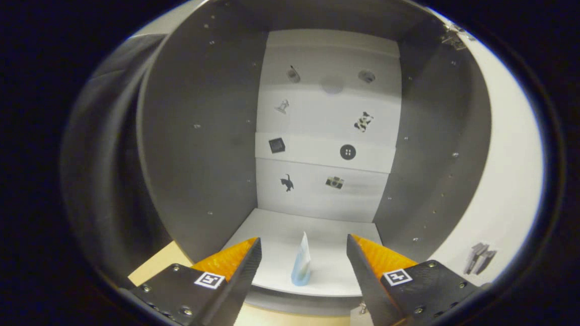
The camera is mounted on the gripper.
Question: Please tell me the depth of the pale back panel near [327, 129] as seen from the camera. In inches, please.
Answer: The pale back panel near [327, 129] appears at a camera distance of 15.0 inches.

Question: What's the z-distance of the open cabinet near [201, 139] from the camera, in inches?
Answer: The estimated depth of the open cabinet near [201, 139] from the camera is 8.4 inches.

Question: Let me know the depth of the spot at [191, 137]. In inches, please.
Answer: The depth of the spot at [191, 137] is 7.5 inches.

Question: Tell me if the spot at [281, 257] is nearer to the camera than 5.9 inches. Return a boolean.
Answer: False

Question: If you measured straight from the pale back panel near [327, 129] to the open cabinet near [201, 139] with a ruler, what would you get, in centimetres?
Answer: Measured in 3D, the distance from the pale back panel near [327, 129] to the open cabinet near [201, 139] is 27.9 centimetres.

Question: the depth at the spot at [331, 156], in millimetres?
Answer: Measured from the camera, the spot at [331, 156] is 390 millimetres away.

